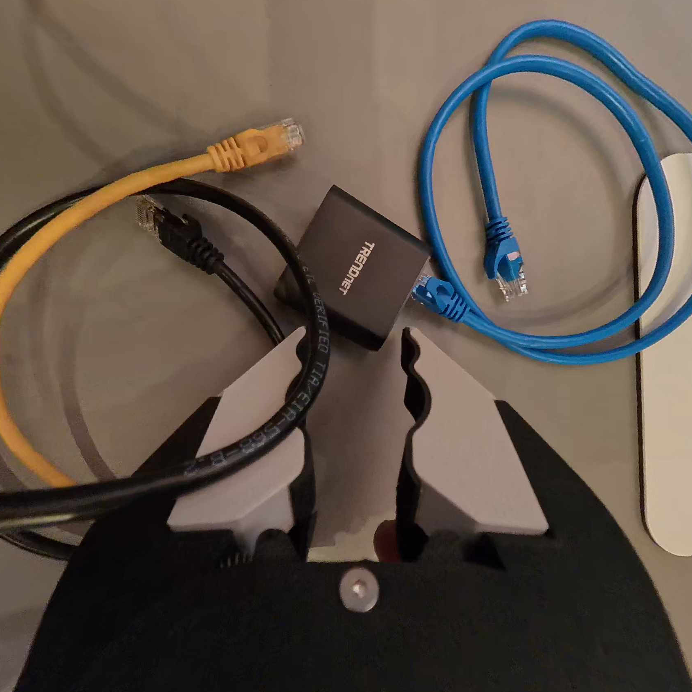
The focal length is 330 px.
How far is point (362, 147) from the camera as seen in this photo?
0.533 ft

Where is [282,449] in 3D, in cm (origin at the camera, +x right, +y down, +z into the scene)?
(-1.5, 2.5, 7.7)

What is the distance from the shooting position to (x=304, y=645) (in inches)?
1.65

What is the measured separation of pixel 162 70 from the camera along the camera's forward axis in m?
0.151

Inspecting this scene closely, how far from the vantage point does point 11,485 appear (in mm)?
140

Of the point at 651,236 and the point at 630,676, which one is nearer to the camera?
the point at 630,676

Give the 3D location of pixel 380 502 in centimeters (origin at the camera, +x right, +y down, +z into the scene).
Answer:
(1.7, 7.9, 16.0)

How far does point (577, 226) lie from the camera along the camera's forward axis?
176mm

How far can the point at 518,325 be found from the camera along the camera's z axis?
171 mm

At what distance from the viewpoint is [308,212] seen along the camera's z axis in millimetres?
159

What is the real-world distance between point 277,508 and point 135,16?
0.205 m

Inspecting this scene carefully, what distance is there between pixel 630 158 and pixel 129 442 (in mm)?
292

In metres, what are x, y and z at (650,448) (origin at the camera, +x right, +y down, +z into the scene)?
(0.171, 0.058, 0.176)

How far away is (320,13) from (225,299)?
138 millimetres

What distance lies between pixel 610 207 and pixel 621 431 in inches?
4.88

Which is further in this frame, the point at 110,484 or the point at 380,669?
the point at 110,484

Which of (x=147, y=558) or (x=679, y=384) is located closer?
(x=147, y=558)

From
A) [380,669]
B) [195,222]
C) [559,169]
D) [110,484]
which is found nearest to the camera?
[380,669]

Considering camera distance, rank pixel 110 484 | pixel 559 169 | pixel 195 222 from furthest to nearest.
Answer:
pixel 559 169 > pixel 195 222 > pixel 110 484

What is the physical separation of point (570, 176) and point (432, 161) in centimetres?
8.0

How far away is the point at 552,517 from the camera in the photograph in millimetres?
61

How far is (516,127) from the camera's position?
17.3 cm

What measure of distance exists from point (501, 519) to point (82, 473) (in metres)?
0.168
